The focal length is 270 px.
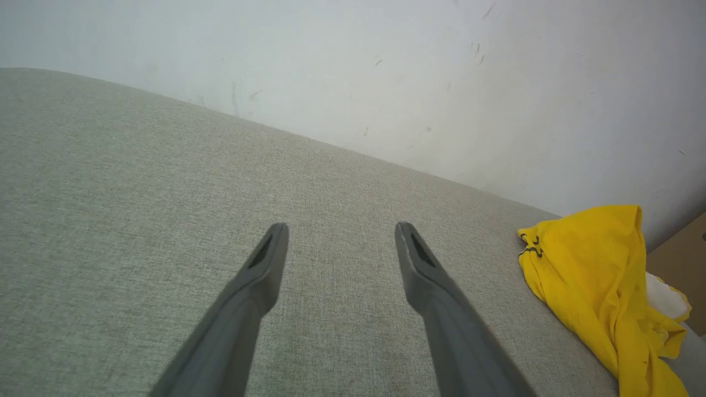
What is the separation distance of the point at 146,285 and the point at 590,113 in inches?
31.64

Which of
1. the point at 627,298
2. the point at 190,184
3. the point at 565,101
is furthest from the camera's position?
the point at 565,101

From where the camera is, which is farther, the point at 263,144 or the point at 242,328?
the point at 263,144

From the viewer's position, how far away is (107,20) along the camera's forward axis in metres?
0.427

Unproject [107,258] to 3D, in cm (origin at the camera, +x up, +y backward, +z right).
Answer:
(-4.0, -16.1, -14.5)

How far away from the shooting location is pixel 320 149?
1.281ft

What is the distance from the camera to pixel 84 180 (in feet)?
0.653

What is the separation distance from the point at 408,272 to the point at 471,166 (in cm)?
62.7

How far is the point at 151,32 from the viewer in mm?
444

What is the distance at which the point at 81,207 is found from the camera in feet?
0.592

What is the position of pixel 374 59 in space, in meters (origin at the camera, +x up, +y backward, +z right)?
(0.238, -0.493, 0.043)

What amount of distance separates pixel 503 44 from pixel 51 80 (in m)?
0.678

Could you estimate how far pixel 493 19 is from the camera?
46.6 cm

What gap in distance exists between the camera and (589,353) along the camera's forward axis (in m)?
0.243

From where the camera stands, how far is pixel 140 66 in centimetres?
47.4

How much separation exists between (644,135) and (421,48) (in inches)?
24.06

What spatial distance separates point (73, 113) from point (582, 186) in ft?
3.252

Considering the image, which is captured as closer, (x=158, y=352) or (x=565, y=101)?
(x=158, y=352)

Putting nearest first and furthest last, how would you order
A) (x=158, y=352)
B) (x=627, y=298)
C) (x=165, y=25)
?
(x=158, y=352) → (x=627, y=298) → (x=165, y=25)

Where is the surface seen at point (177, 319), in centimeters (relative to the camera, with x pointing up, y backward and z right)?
(-7.1, -15.0, -9.5)

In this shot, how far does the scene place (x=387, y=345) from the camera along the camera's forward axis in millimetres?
180

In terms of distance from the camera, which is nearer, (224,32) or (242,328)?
(242,328)

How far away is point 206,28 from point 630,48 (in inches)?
31.21
